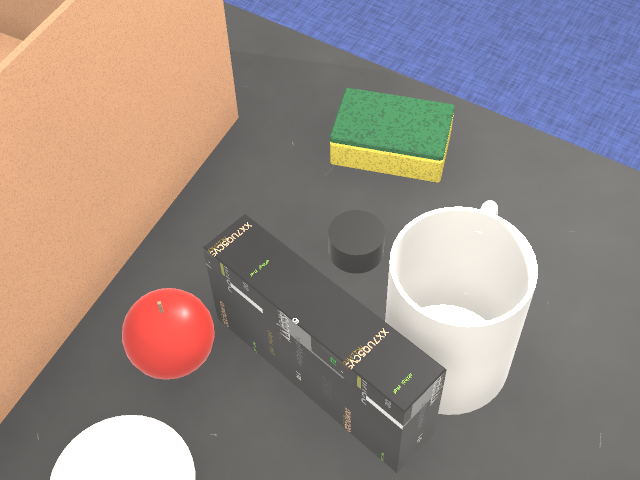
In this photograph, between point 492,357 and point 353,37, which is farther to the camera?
point 353,37

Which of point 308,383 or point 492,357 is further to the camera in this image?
point 308,383

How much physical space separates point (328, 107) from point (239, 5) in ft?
5.281

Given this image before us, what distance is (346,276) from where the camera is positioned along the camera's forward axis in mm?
645

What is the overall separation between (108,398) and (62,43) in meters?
0.235

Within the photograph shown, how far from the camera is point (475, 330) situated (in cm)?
49.3

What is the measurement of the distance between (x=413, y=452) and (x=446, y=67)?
1.668 meters

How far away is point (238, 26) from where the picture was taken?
812mm

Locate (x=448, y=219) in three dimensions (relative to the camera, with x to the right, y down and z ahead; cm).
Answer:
(7.9, -1.3, 54.6)

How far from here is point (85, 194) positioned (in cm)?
57.4

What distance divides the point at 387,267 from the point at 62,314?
23.1cm

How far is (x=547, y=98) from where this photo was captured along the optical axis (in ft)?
6.715

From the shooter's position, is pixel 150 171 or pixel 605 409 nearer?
pixel 605 409

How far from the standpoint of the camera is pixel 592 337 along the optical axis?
611 mm

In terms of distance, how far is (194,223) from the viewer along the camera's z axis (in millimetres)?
677

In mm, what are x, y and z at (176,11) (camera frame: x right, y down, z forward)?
(-96, -153, 593)

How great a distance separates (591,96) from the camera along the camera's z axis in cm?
204.8
